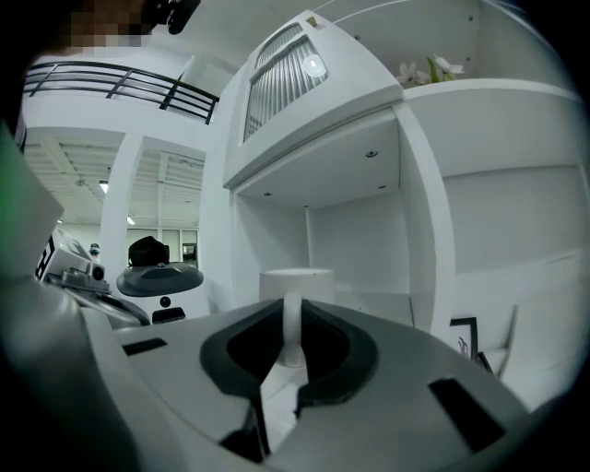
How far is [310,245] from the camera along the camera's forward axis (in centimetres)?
40.5

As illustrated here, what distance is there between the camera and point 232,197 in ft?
0.818

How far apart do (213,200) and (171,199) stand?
2.827 meters

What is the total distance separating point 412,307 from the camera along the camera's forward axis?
0.175 metres

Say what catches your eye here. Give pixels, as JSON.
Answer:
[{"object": "handle", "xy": [289, 325]}]

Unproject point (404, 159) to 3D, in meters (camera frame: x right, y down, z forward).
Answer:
(0.120, -0.083, 0.121)

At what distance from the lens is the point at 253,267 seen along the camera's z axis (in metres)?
0.252

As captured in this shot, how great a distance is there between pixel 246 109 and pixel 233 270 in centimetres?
33.7

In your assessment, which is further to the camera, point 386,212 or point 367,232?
point 367,232

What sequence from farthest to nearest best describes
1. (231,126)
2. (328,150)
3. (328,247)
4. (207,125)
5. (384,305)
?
(207,125), (328,247), (231,126), (384,305), (328,150)

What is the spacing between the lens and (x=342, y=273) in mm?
349

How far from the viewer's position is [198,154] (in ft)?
4.628

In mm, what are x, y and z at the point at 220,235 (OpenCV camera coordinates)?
(-508, 10, 865)

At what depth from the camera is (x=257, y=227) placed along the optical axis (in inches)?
10.63

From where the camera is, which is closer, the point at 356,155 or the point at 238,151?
the point at 356,155

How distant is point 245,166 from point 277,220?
143 millimetres

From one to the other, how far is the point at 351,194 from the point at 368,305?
0.764ft

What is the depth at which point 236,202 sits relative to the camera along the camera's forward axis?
0.789ft
